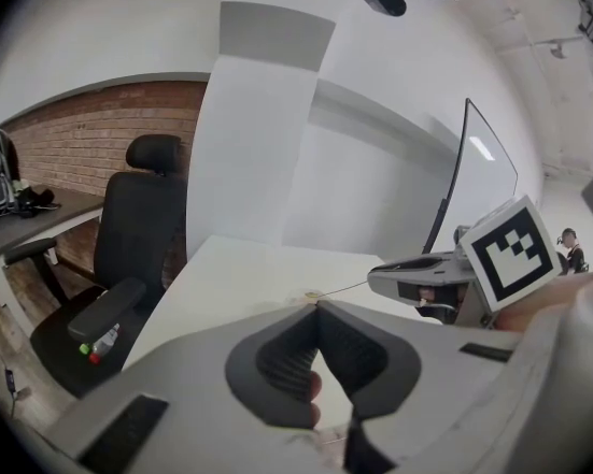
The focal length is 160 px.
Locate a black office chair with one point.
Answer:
(143, 233)

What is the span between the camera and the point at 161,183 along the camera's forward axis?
590 millimetres

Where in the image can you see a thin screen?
(463,201)

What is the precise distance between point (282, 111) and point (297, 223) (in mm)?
520

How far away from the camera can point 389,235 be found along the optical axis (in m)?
0.95

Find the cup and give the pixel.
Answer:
[311, 299]

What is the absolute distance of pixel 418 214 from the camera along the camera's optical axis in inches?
36.10

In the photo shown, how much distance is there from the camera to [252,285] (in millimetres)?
415

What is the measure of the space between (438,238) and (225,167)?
3.314 ft

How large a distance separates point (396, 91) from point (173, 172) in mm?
1097

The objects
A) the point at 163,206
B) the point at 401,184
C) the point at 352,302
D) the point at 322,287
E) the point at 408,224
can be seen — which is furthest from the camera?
the point at 408,224

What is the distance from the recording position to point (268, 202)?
1.993ft

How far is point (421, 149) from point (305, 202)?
799mm

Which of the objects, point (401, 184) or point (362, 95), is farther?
point (401, 184)

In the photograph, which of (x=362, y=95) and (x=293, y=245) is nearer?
(x=362, y=95)

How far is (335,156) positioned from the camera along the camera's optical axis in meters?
0.73

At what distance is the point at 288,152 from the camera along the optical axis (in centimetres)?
54.4

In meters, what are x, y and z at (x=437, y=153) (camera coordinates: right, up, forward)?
(0.917, 0.537, 0.762)

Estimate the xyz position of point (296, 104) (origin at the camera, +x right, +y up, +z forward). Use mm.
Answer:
(-5, 475, 478)

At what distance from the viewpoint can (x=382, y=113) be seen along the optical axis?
0.58m
